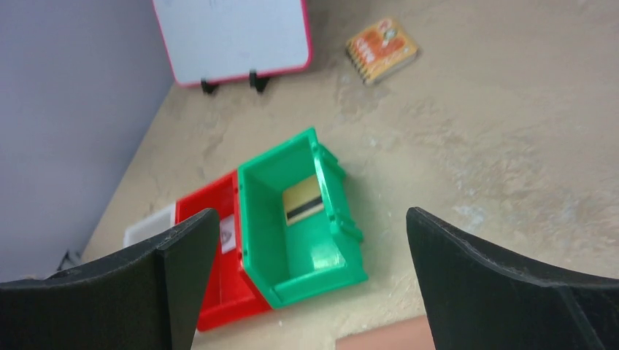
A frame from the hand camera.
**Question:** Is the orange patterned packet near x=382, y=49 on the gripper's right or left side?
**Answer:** Right.

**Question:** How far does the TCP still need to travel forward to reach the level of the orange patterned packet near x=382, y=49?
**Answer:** 34.9 centimeters.

